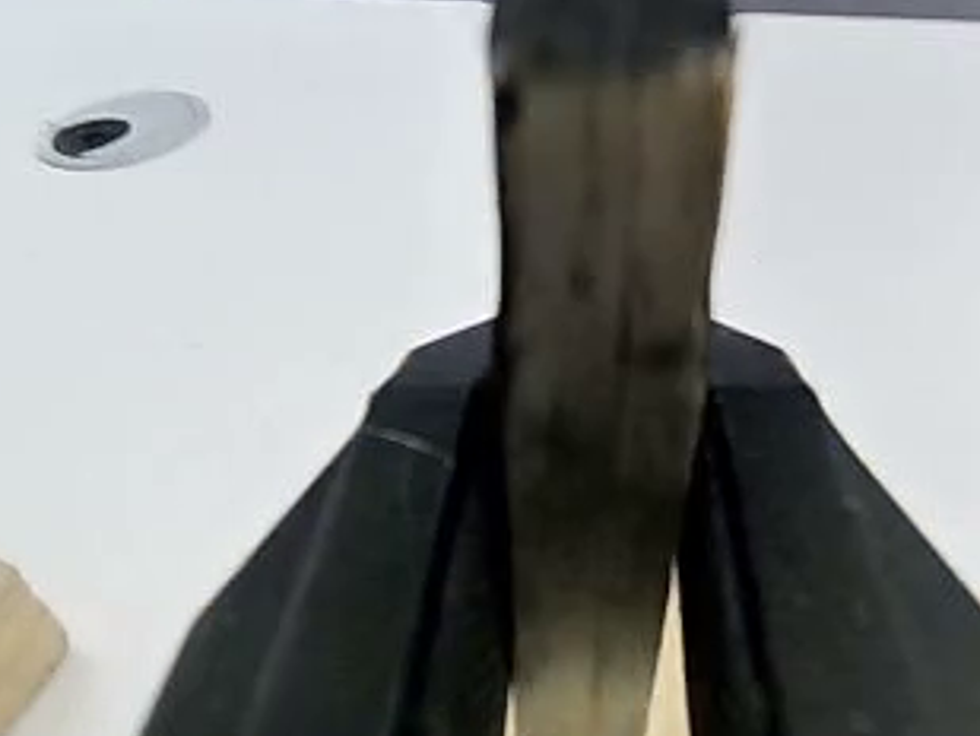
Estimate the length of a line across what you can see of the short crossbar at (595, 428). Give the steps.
Actual size ≈ 1.4 cm
Edges: (502, 428), (699, 428)
Apparent size = 699 − 502 = 197 px
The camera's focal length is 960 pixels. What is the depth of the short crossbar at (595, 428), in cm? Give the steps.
Depth = focal length × actual size ÷ apparent size = 960 × 1.4 ÷ 197 = 6.8 cm
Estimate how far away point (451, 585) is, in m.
0.062
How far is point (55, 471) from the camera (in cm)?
20.9
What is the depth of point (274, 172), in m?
0.312
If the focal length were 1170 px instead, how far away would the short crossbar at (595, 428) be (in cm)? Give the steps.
Depth = focal length × actual size ÷ apparent size = 1170 × 1.4 ÷ 197 = 8.3 cm
